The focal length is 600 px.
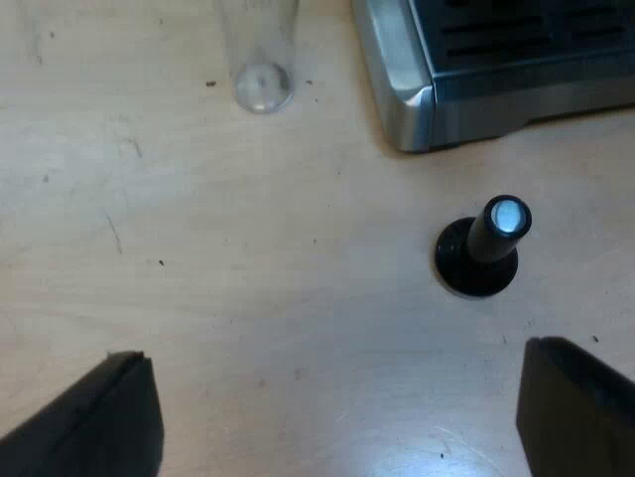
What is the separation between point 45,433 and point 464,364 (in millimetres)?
295

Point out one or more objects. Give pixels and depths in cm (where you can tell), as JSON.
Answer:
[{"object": "tamper", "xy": [483, 249], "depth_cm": 32.7}, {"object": "measuring glass", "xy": [261, 69]}, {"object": "espresso machine", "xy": [406, 100], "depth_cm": 34.9}]

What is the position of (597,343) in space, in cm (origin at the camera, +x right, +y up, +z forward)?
(16.1, -5.3, 35.8)

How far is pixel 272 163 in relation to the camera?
38.8 cm

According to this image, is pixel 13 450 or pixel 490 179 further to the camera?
pixel 490 179

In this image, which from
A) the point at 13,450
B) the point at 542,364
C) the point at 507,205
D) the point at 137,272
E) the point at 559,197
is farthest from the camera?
the point at 559,197

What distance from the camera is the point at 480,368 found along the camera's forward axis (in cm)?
35.0

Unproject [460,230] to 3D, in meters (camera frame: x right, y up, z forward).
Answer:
(0.082, 0.014, 0.365)

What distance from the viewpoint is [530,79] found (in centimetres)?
35.3

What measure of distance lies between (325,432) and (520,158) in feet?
0.71

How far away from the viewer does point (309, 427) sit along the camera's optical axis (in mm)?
334

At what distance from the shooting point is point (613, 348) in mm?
357

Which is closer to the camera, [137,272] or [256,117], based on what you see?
[137,272]

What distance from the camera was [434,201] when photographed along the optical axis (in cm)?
38.5

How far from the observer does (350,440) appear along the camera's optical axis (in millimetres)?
333

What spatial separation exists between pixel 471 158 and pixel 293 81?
0.418 ft

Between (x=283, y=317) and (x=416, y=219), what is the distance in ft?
0.34

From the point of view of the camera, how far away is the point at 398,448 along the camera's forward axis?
0.33 m
